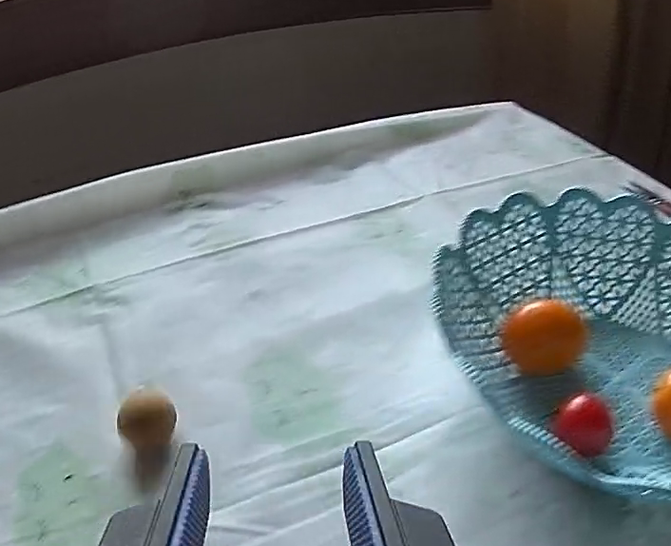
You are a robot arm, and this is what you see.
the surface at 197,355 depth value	30.6 cm.
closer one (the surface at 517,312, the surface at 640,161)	The surface at 517,312.
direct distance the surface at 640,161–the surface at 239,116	72.5 cm.
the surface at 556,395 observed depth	27.4 cm.
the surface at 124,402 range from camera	25.2 cm.
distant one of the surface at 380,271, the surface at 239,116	The surface at 239,116.
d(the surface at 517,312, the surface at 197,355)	16.9 cm.
